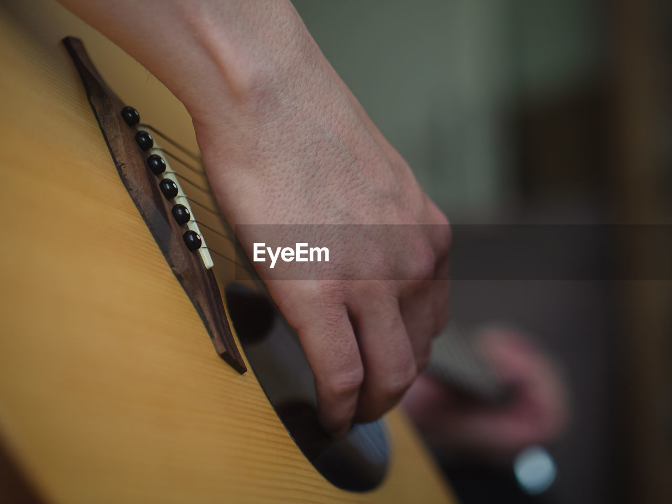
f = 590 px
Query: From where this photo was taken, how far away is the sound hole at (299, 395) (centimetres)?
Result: approx. 23.5 centimeters
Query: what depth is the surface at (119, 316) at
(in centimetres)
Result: approx. 16.7 centimeters
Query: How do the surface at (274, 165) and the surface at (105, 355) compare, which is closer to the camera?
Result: the surface at (105, 355)
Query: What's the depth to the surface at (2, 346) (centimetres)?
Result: approx. 14.1 centimeters
